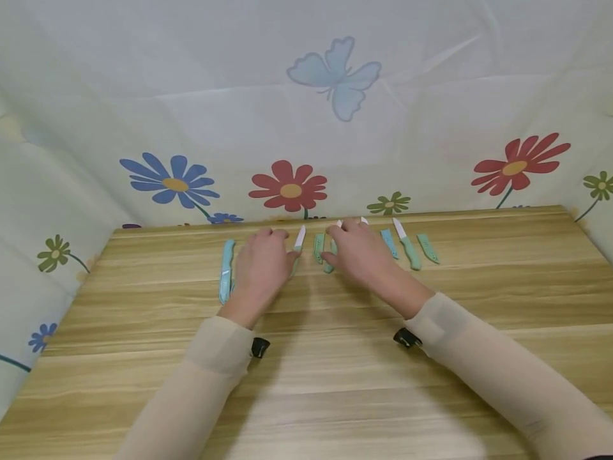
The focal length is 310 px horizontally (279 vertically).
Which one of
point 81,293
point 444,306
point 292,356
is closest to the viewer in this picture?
point 444,306

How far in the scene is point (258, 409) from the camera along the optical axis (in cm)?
44.5

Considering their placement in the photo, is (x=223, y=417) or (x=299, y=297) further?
(x=299, y=297)

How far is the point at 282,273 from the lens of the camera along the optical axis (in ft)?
1.50

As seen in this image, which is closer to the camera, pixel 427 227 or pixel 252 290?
pixel 252 290

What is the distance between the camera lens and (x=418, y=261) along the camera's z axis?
1.932 feet

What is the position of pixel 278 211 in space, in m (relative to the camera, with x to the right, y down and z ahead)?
(-0.059, -0.042, 0.673)

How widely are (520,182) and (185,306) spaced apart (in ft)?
2.28

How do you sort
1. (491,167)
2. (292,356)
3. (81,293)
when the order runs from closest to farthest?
(292,356)
(491,167)
(81,293)

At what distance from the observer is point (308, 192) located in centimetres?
61.6

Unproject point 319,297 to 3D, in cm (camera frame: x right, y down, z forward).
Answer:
(2.4, 13.5, 56.3)

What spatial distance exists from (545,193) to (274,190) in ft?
1.86

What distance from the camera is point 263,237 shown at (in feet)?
1.61

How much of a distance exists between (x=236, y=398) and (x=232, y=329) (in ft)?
0.49

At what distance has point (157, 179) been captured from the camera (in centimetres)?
58.7

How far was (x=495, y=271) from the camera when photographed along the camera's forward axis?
1.814 ft

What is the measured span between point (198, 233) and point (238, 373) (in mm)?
396

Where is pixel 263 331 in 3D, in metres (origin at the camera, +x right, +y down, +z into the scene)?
(-0.070, 0.189, 0.530)

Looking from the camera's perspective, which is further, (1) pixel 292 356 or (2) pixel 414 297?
(1) pixel 292 356

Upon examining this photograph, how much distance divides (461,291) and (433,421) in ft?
0.77

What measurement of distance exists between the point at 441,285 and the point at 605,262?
32.3cm

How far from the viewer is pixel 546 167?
56.4 centimetres

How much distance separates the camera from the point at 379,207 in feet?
2.18
